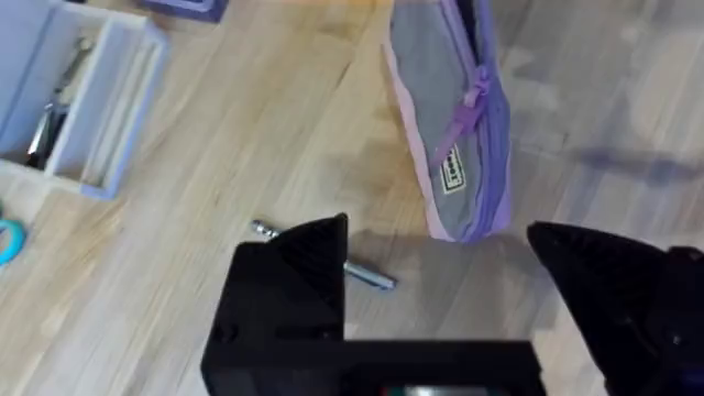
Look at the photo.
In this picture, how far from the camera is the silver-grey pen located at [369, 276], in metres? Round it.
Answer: approximately 0.35 m
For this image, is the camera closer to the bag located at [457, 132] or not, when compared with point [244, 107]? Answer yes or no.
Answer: yes
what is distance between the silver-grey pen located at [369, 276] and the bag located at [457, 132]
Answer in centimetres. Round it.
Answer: approximately 14 cm
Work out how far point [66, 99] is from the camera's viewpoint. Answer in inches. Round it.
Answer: approximately 17 in
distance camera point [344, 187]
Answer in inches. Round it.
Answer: approximately 15 in
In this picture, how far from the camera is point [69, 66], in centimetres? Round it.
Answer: approximately 43 cm
